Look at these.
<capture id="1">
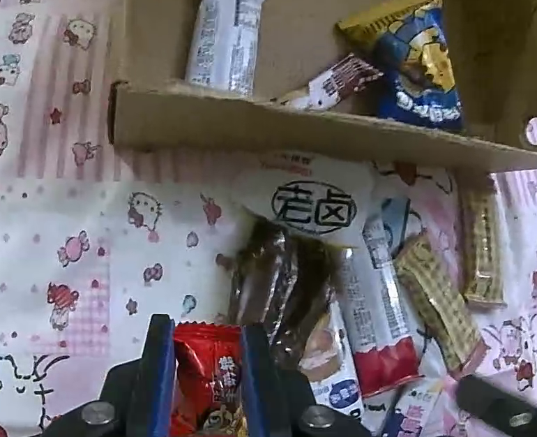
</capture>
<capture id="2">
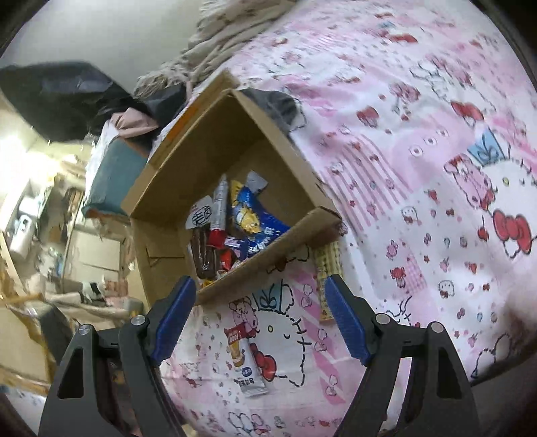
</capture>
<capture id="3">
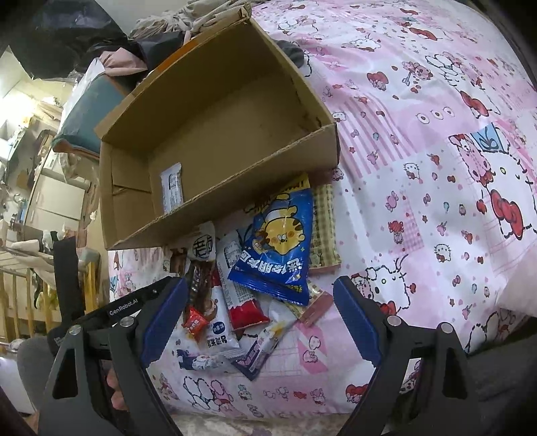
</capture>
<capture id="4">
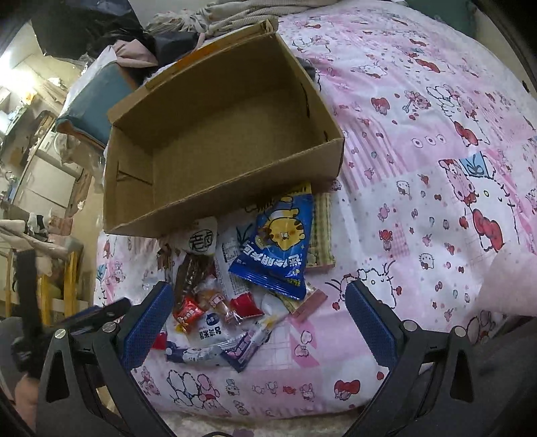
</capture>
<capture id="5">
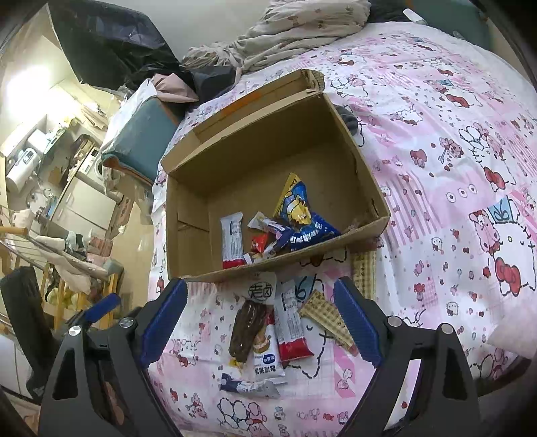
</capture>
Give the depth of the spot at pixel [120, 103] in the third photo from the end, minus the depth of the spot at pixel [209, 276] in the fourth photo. 2.8 in
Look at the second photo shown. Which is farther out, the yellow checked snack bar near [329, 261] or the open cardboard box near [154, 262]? the open cardboard box
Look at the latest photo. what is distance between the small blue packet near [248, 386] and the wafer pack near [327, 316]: approximately 5.4 in
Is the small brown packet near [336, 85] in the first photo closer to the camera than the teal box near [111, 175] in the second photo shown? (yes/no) yes
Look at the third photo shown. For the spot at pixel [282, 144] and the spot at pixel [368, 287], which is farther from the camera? the spot at pixel [282, 144]
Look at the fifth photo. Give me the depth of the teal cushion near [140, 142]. approximately 24.0 in
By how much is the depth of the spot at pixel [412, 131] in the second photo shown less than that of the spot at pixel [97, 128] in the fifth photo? 76.4 in
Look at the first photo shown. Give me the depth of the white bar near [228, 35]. approximately 8.6 in
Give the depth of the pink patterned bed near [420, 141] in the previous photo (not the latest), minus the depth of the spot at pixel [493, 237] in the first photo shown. -3.4 in
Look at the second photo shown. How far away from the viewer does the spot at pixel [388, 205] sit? approximately 7.1 in
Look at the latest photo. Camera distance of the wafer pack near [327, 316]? approximately 8.7 in
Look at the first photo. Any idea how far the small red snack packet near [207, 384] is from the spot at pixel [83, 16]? approximately 8.4 in
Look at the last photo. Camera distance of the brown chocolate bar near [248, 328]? approximately 10.1 in
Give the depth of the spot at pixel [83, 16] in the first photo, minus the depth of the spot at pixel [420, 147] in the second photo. 2.0 in
